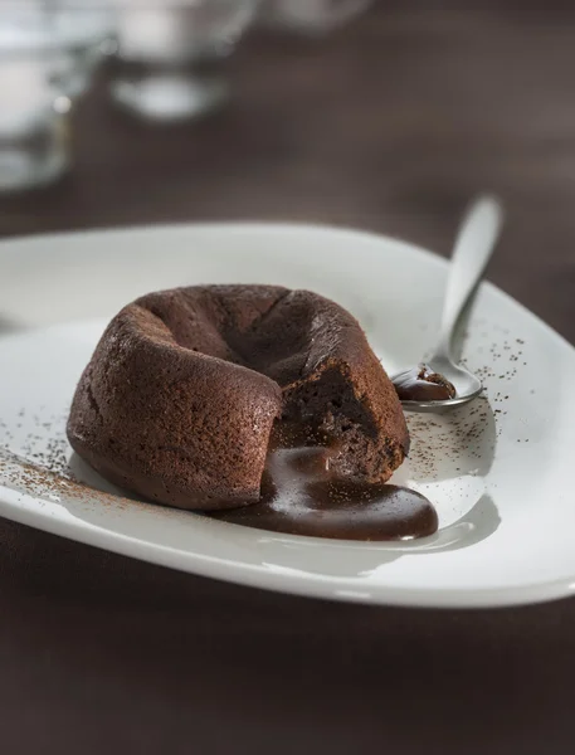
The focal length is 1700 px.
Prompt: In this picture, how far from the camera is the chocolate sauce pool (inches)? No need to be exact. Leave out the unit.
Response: 15

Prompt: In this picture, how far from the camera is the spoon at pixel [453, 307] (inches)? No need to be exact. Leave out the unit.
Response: 18

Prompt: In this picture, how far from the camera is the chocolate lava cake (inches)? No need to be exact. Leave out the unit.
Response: 15

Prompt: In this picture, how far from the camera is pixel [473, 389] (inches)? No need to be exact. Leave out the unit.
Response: 17

